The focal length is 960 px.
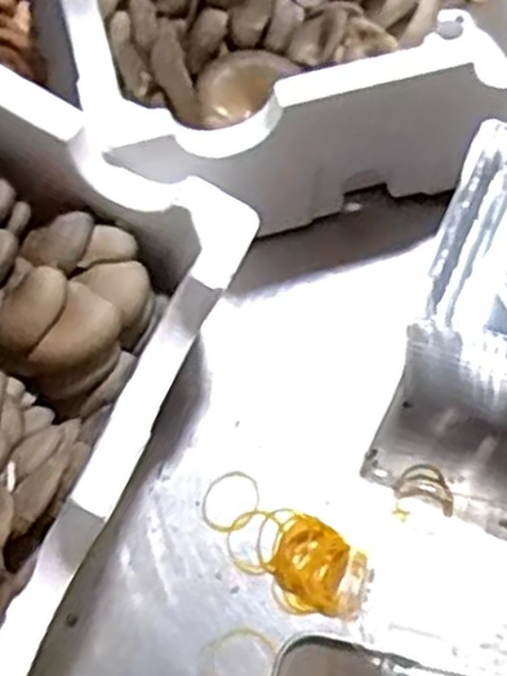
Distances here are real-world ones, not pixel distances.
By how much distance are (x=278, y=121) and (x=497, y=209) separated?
17.4 cm

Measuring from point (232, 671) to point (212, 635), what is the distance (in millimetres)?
28

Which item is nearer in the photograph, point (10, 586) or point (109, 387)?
point (10, 586)

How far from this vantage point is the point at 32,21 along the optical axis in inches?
35.92

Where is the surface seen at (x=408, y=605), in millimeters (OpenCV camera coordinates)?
(108, 187, 676)

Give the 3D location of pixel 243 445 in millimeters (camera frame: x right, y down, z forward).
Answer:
(-8, 82, 739)

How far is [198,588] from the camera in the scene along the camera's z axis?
0.688 meters

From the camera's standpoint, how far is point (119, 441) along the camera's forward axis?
601mm

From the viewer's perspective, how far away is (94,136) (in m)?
0.678

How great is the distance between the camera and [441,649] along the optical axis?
2.173ft

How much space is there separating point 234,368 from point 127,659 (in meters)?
0.232

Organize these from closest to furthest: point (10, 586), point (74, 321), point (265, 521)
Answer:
point (10, 586) → point (74, 321) → point (265, 521)

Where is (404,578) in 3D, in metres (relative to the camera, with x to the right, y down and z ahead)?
(0.107, 0.170, 0.684)

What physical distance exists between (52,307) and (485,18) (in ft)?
1.657

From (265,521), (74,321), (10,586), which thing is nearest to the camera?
(10,586)

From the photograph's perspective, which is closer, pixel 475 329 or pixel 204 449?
pixel 475 329

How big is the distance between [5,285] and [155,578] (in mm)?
232

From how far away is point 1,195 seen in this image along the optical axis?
657 millimetres

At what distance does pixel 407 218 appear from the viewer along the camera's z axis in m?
0.839

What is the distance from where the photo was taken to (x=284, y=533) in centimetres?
70.1

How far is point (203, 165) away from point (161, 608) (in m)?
0.317

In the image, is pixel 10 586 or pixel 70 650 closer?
pixel 10 586

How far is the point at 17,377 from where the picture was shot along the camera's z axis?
649 millimetres
